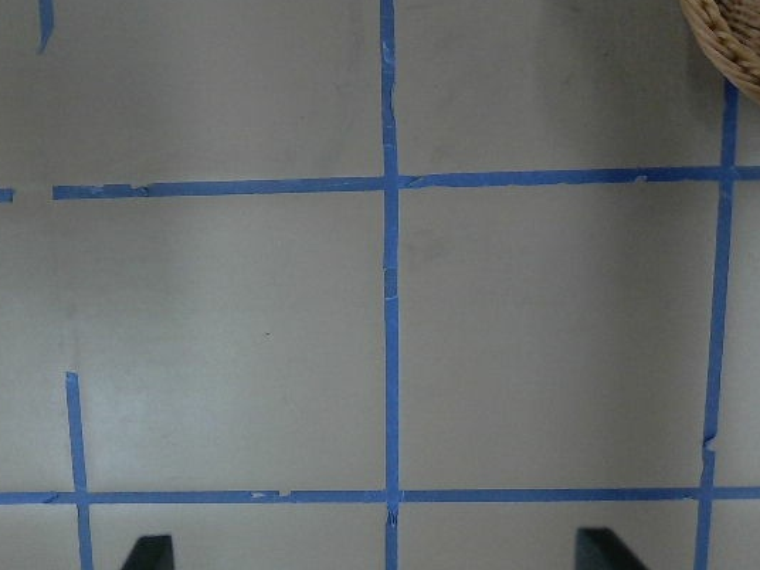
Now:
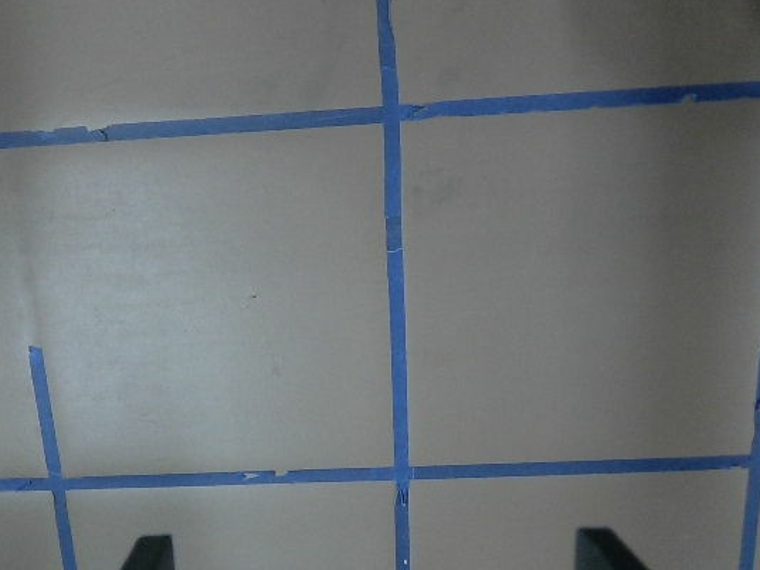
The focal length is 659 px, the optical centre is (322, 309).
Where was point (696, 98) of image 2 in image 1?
[647, 179]
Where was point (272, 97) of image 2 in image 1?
[291, 165]
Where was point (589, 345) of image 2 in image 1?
[557, 385]
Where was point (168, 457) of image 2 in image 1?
[183, 475]
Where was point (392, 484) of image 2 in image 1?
[383, 505]
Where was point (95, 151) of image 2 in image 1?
[137, 204]
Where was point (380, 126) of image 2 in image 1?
[381, 193]
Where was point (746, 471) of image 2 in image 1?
[696, 502]
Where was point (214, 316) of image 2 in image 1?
[232, 350]
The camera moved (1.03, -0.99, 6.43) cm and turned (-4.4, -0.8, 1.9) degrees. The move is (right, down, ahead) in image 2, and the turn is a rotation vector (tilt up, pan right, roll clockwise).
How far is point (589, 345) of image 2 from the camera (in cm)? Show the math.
Match in image 1: (557, 385)
Lens distortion: small
Corrected for the turn = (557, 385) rotated by (4.4, 0.8, -1.9) degrees = (568, 326)
Disparity in x = 568 − 589 = -21 px
Pixels from centre = 568 − 322 = 246 px
Depth = (focal length × move right − pixels from centre × move ahead) ÷ disparity = (659 × 1.03 − 246 × 6.43) ÷ (-21) = (678.77 − 1581.78) ÷ (-21) = -903.01 ÷ (-21) = 43.0 cm
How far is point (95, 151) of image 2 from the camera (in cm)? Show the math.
Match in image 1: (137, 204)
Lens distortion: small
Corrected for the turn = (137, 204) rotated by (4.4, 0.8, -1.9) degrees = (140, 158)
Disparity in x = 140 − 95 = 45 px
Pixels from centre = 140 − 322 = -182 px
Depth = (focal length × move right − pixels from centre × move ahead) ÷ disparity = (659 × 1.03 − (-182) × 6.43) ÷ 45 = (678.77 − (-1170.26)) ÷ 45 = 1849.03 ÷ 45 = 41.1 cm
